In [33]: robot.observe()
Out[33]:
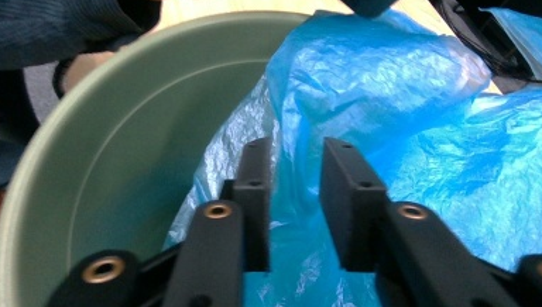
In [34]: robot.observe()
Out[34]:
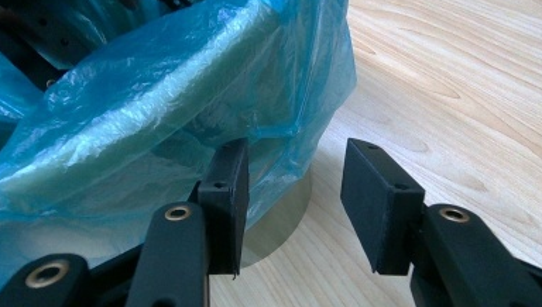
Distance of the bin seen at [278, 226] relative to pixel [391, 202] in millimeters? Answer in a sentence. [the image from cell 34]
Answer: The vector from pixel [391, 202] to the bin seen at [278, 226] has a length of 182 millimetres.
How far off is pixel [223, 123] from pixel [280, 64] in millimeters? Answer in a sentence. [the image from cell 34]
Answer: The vector from pixel [280, 64] to pixel [223, 123] has a length of 26 millimetres.
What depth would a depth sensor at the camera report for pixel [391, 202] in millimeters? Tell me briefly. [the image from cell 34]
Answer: Pixel [391, 202] lies at roughly 74 millimetres from the camera.
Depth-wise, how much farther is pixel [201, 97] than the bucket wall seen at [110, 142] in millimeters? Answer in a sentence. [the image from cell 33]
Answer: Taking the bucket wall seen at [110, 142] as the reference, pixel [201, 97] is farther away by 41 millimetres.
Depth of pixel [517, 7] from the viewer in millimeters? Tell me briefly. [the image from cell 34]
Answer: Pixel [517, 7] is at a depth of 320 millimetres.
